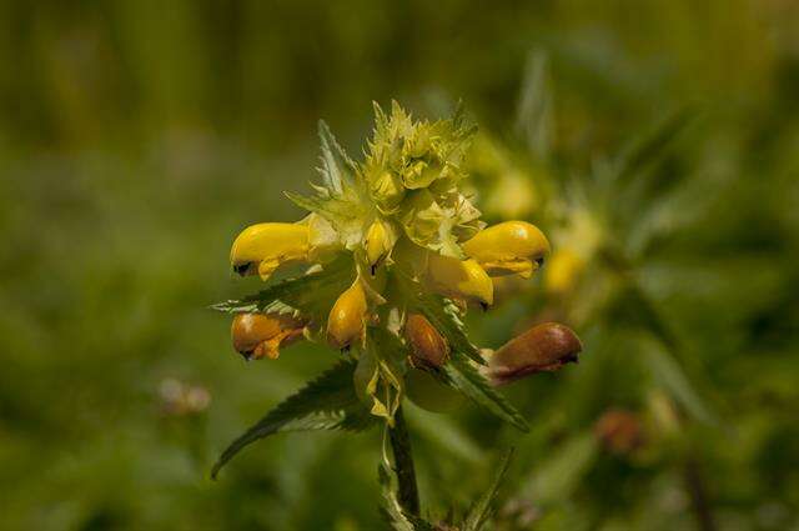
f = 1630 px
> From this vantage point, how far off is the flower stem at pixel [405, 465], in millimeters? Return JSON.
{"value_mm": 210}
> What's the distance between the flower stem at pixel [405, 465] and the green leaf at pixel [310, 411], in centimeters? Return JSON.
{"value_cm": 1.4}
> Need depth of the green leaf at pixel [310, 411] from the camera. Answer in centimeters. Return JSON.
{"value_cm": 21.0}
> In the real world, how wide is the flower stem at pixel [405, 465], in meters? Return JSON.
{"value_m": 0.002}
